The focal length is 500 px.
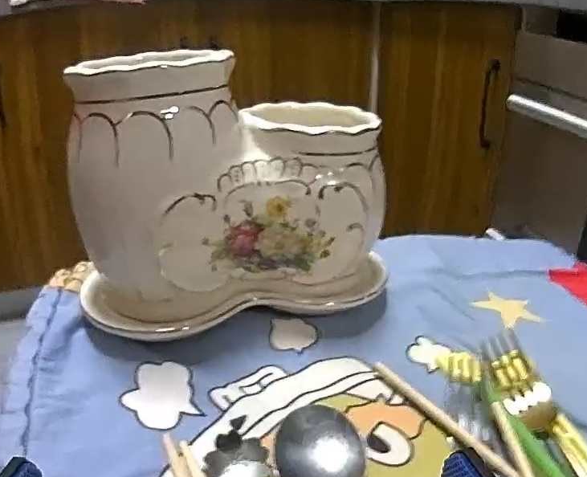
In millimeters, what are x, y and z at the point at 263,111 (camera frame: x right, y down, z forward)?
(-17, -77, 292)

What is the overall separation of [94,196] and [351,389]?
0.158 m

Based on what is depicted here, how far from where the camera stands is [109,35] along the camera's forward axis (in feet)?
3.030

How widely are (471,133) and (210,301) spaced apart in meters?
0.685

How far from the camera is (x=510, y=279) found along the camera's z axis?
0.354 metres

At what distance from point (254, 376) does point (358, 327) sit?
0.252 ft

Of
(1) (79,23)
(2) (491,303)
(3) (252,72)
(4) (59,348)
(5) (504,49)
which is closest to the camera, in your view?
(4) (59,348)

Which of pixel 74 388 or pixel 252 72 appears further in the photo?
pixel 252 72

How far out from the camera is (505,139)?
721 mm

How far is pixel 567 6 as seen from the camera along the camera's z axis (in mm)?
516

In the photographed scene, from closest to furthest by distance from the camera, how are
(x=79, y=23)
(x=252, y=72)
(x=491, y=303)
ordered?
(x=491, y=303) < (x=79, y=23) < (x=252, y=72)

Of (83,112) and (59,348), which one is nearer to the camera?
(83,112)

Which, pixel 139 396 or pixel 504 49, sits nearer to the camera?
pixel 139 396

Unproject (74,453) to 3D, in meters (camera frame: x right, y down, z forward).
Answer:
(-0.095, 0.092, 0.185)

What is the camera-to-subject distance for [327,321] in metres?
0.292

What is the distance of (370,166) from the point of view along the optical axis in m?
0.262

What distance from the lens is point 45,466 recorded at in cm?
17.5

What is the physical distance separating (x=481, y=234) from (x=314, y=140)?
0.652 metres

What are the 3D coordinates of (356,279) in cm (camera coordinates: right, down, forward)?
(3.7, 2.4, 29.0)

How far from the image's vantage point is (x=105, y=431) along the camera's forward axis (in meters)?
0.202

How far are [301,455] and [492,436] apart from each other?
0.097m

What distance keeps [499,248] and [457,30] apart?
556 mm

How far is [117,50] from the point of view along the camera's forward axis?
942 millimetres
